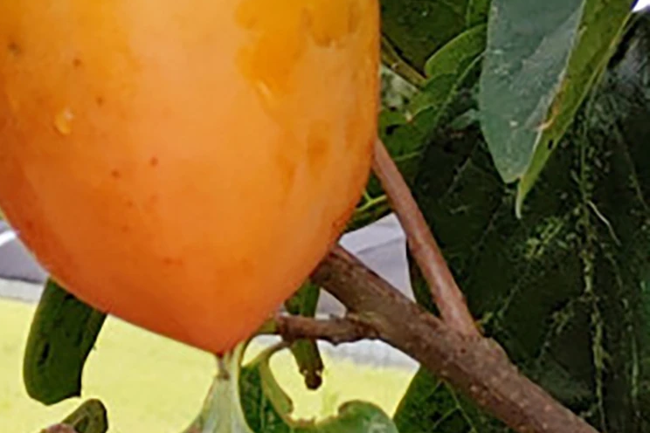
1. What's the distance to the thin twig near (422, 243) from the camera position? Reply in plain English.
The distance between the lens and the thin twig near (422, 243) is 0.404 meters.
2. the spot at (545, 189) further from lens than the persimmon near (163, 49)
Yes
3. how far away is the spot at (407, 24) from the camera in this shot
Reply in plain English.
The spot at (407, 24) lies at roughly 0.514 meters from the camera.
4. Report the depth value at the spot at (179, 30). Reply in plain English.
Measured from the camera, the spot at (179, 30) is 0.323 meters away.
5. The spot at (540, 340): more than 0.3 meters from the lens or not?
Yes
6. In the actual world, the persimmon near (163, 49) is how far from the thin twig near (422, 243)? Reply in plain English.
The distance of the persimmon near (163, 49) from the thin twig near (422, 243) is about 0.099 meters.
7. How far from the spot at (179, 30) is the spot at (545, 189)? Reply in plain English.
The straight-line distance between the spot at (545, 189) and the spot at (179, 30) is 0.158 meters.
8. What distance separates the spot at (407, 24) from the spot at (540, 340)? Reply in plain English.
The real-world distance between the spot at (407, 24) and the spot at (540, 340) is approximately 0.092 meters.
